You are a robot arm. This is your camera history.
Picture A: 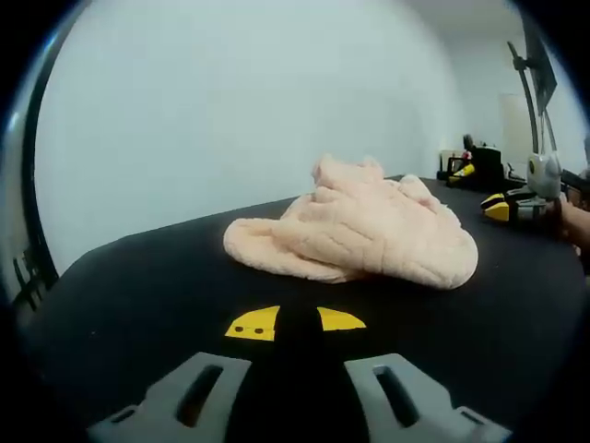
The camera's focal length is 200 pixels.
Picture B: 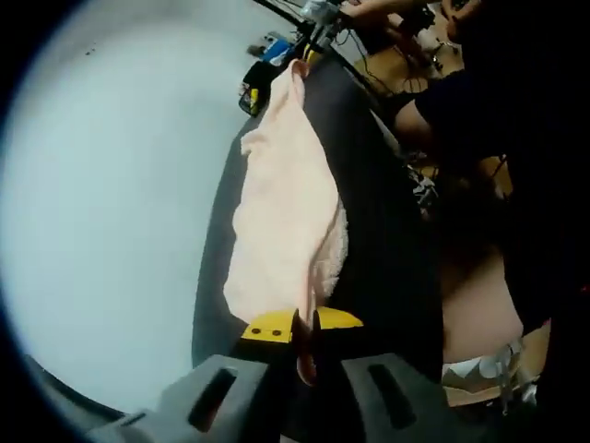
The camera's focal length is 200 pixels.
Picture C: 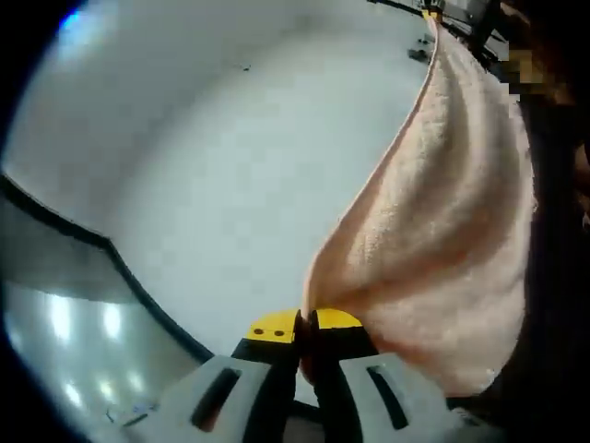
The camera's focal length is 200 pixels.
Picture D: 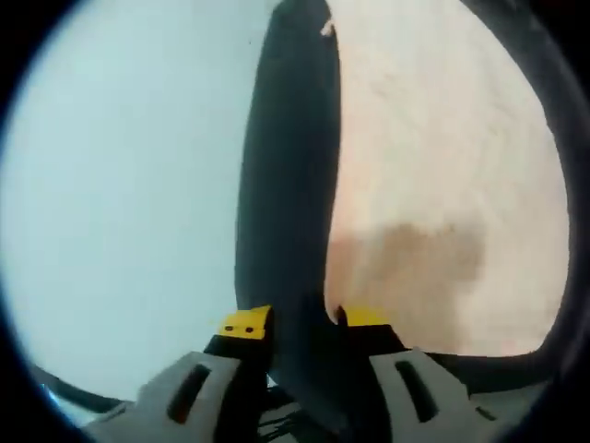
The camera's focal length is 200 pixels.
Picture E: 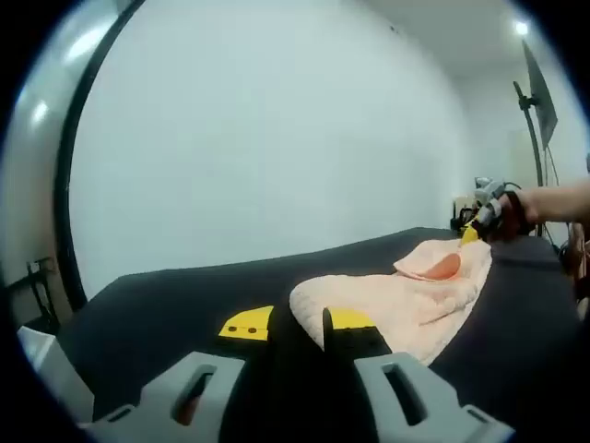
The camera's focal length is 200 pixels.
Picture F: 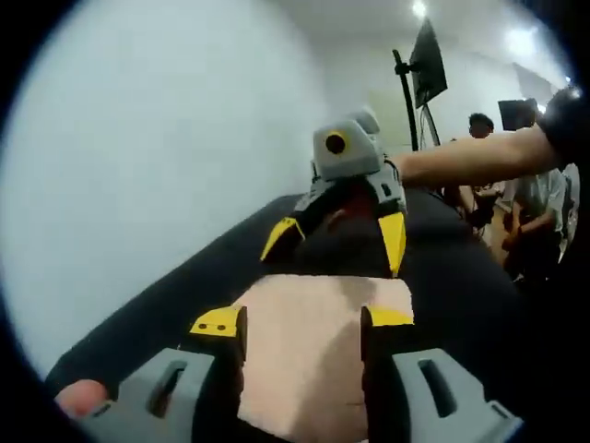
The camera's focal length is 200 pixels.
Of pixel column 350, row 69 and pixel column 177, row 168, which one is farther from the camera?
pixel column 350, row 69
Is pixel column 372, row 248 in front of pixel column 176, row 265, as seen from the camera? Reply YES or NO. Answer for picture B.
YES.
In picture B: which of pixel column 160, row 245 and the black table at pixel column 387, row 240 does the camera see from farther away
pixel column 160, row 245
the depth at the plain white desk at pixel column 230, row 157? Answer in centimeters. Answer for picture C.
89
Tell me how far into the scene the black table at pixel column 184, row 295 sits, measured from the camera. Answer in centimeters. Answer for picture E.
27
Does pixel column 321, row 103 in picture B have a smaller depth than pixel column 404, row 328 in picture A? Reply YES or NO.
NO.
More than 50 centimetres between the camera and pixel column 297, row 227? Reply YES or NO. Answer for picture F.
NO.
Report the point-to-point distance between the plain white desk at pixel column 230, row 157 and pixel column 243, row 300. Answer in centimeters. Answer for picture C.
66
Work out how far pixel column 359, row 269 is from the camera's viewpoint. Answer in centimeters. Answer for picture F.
28
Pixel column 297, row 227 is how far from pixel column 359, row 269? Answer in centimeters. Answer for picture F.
12
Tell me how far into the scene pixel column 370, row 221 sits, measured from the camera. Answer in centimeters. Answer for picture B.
14
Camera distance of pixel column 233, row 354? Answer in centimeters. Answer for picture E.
6
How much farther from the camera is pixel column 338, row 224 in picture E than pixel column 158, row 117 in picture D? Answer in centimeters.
34
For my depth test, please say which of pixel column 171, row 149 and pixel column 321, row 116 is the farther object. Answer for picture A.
pixel column 321, row 116
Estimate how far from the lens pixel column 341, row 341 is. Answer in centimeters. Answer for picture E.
7
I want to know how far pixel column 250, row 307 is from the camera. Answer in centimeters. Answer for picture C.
68
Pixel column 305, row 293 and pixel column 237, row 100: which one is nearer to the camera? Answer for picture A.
pixel column 305, row 293
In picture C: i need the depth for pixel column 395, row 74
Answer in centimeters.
103
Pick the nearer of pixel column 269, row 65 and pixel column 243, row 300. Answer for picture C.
pixel column 243, row 300
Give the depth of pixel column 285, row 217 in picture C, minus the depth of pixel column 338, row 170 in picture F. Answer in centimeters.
56
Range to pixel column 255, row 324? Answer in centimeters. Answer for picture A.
9
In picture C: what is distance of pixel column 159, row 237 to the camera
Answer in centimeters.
79
